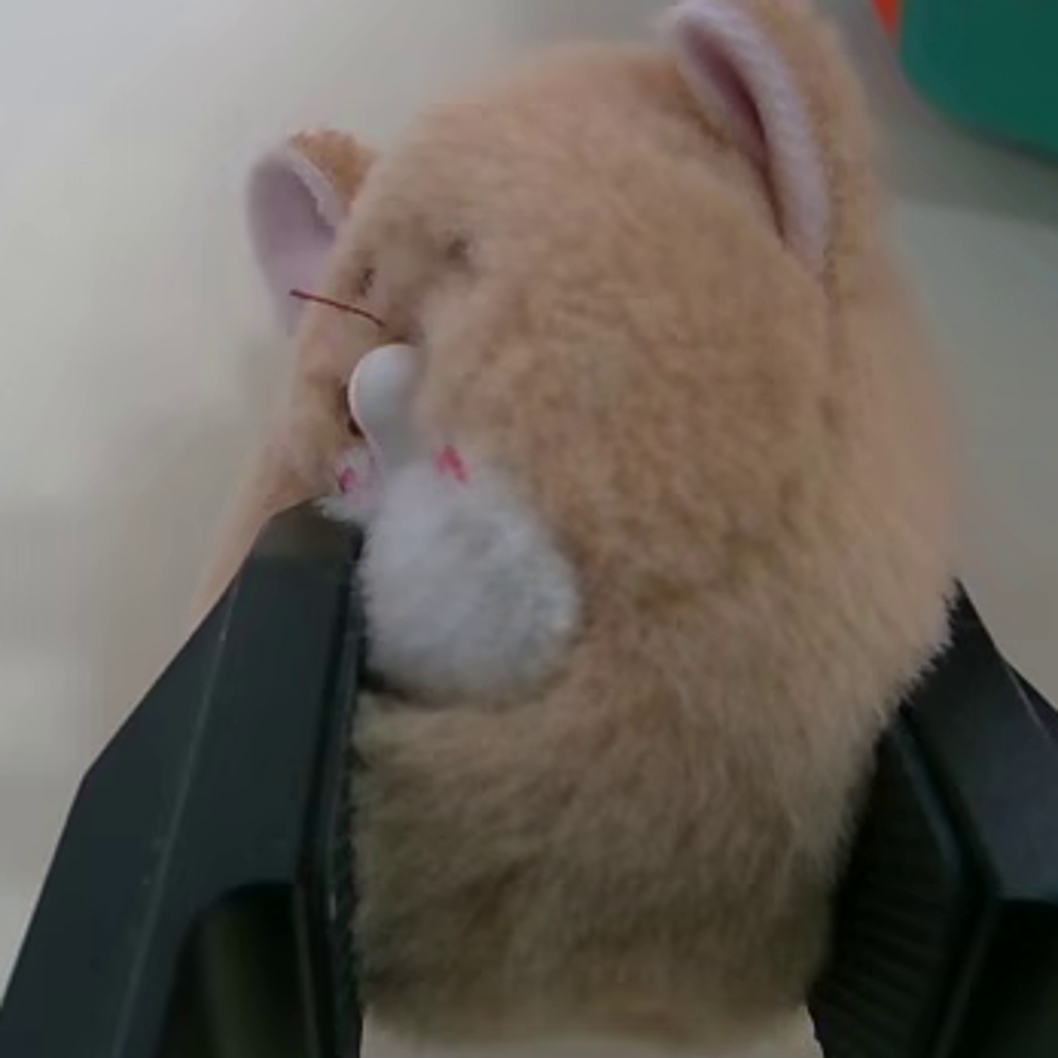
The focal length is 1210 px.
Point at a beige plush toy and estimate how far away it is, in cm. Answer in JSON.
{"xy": [617, 632], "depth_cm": 6.8}
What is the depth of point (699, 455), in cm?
6.9
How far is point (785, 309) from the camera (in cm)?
7.3
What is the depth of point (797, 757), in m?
0.065
